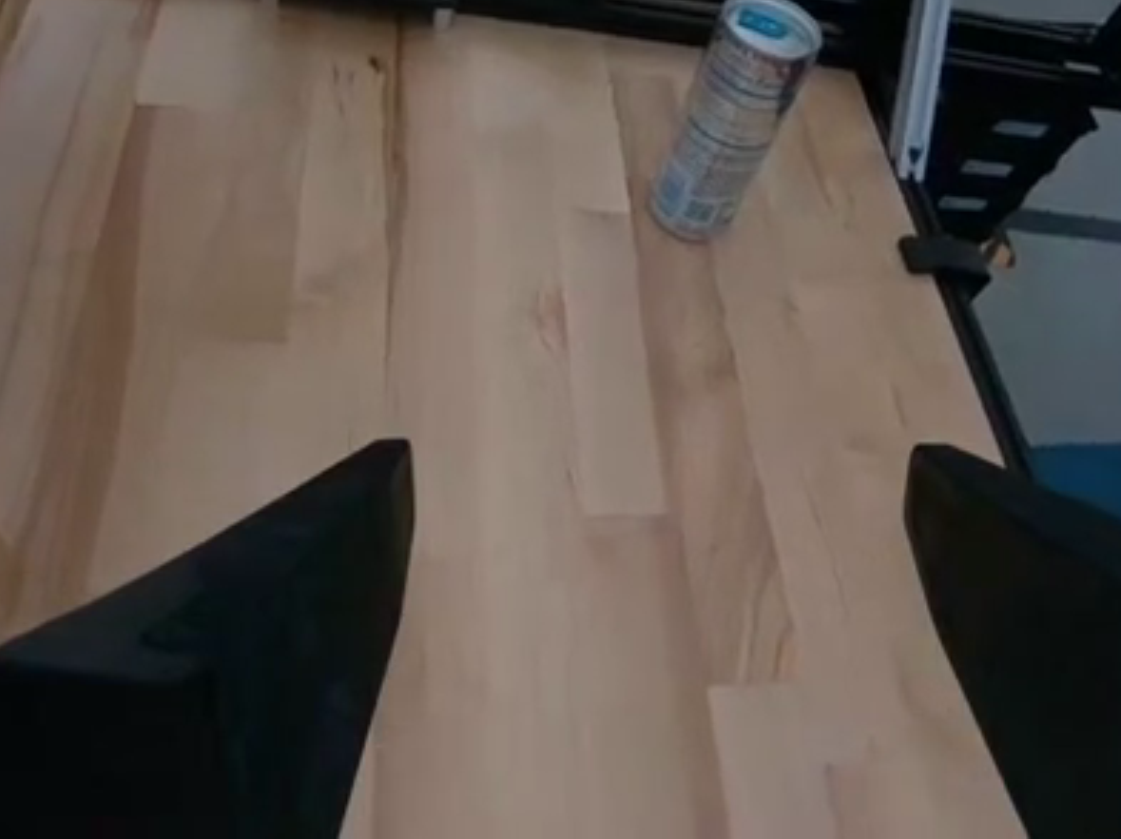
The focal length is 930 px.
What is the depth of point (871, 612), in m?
0.43
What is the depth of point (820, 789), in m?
0.38
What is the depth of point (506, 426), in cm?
44.4
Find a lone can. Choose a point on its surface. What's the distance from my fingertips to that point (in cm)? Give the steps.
Where the fingertips would meet: at (685, 495), depth ≈ 11.0 cm
Lone can: at (728, 109), depth ≈ 47.0 cm
Forward = object depth − fingertip depth = 47.0 − 11.0 = 36.0 cm
Right of the fingertips ≈ 5.6 cm
Down from the fingertips ≈ -13.3 cm
Distance = √(forward² + right² + down²) = √(36.0² + 5.6² + (-13.3)²) = 38.8 cm
